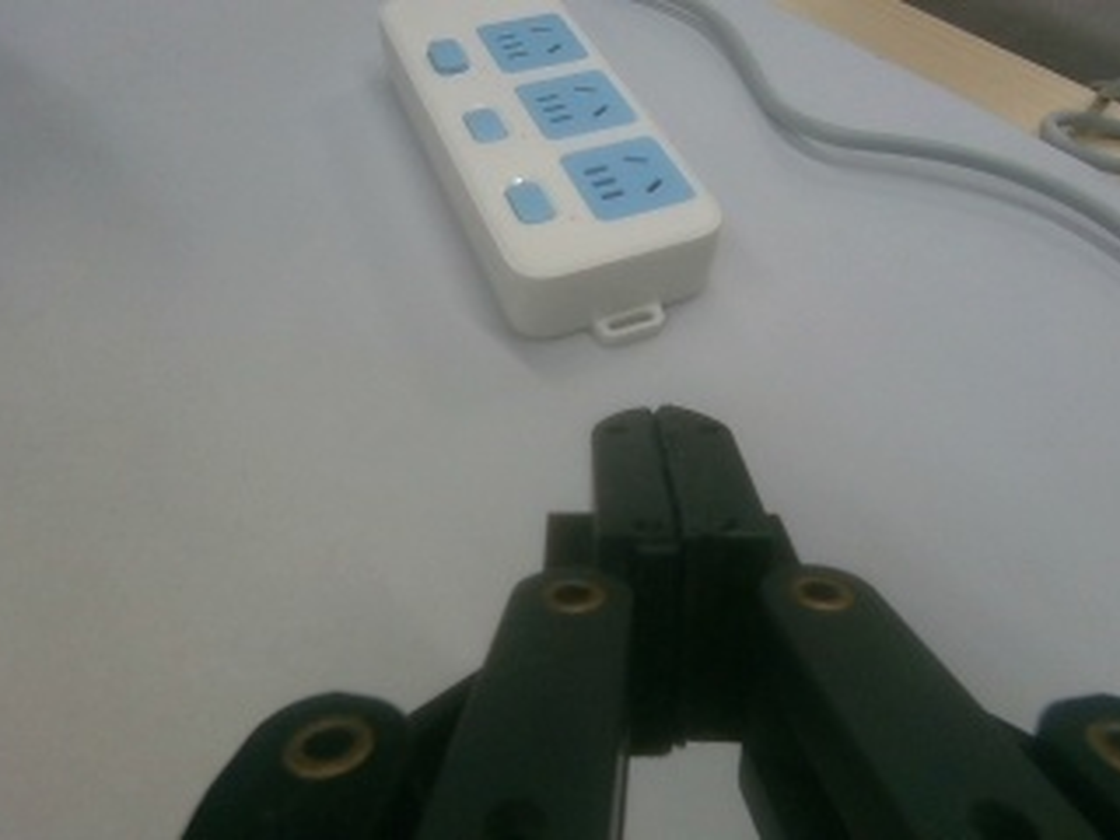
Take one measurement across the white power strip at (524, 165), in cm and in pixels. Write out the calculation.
Real size ≈ 7.3 cm
Edge pixels: (453, 201), (641, 107)
Size in pixels = √((641 − 453)² + (201 − 107)²) = 210 px
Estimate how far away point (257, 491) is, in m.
0.207
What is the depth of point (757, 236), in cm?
27.4
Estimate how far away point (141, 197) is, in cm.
27.0
